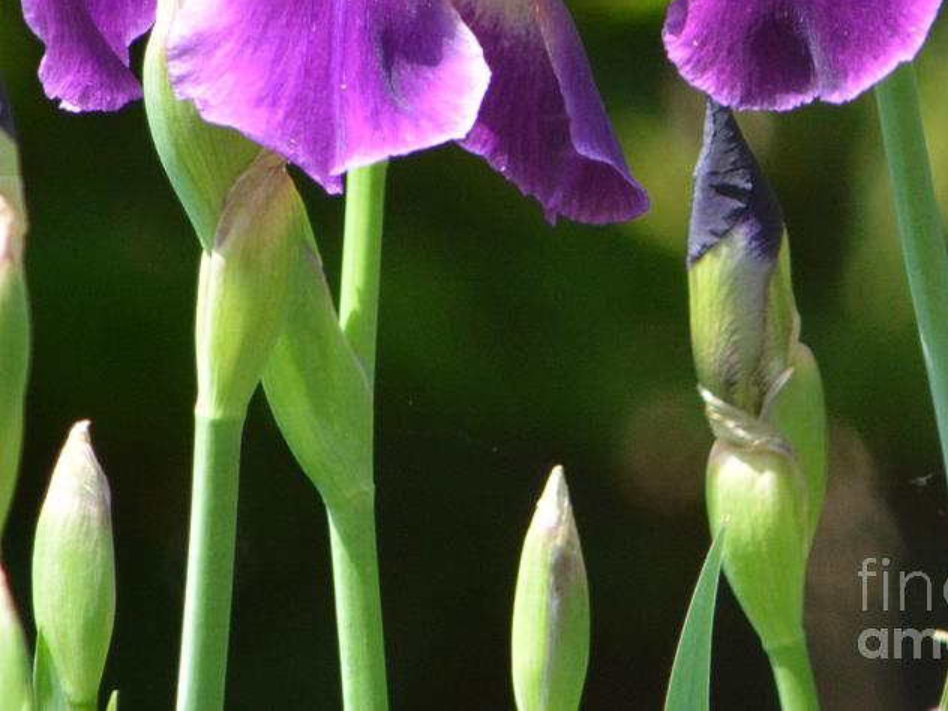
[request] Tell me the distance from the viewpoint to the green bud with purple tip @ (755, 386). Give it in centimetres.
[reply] Roughly 51 cm from the viewpoint.
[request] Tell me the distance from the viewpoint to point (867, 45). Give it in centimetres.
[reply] Roughly 47 cm from the viewpoint.
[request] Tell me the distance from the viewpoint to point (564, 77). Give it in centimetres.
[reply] Roughly 50 cm from the viewpoint.
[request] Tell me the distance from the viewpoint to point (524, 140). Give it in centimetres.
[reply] Roughly 50 cm from the viewpoint.
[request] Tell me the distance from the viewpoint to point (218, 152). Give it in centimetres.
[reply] Roughly 48 cm from the viewpoint.
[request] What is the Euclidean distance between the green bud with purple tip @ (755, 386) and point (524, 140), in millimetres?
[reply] My estimate is 58 mm.
